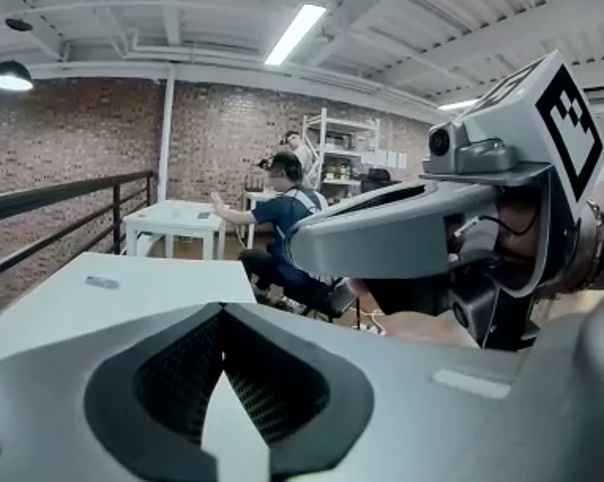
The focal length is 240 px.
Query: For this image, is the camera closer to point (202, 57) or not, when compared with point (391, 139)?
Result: yes
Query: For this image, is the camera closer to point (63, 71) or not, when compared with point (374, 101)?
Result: yes
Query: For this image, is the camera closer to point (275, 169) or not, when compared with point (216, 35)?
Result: yes
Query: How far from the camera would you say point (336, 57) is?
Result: Point (336, 57) has a depth from the camera of 3.09m.
